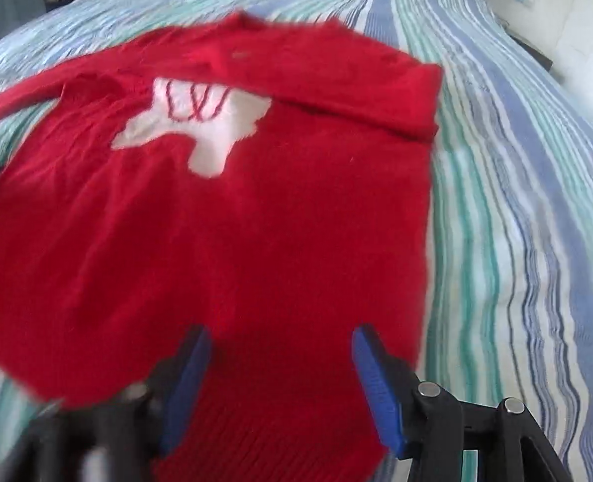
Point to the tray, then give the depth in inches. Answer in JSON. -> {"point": null, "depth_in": null}
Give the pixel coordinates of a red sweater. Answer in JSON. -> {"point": [185, 233]}
